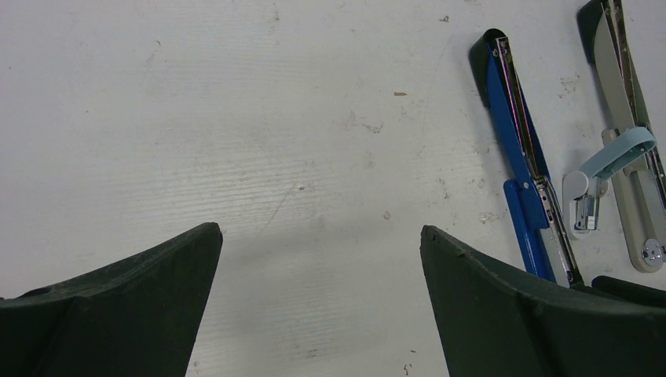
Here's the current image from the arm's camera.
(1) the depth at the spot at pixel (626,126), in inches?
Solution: 13.2 inches
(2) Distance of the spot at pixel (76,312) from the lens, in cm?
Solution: 6.6 centimetres
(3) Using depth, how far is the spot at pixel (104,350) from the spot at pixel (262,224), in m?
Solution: 0.196 metres
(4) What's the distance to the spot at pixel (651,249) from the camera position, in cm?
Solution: 34.4 centimetres
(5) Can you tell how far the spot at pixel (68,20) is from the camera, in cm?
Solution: 25.0 centimetres
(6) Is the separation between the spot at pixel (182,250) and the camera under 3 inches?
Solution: no
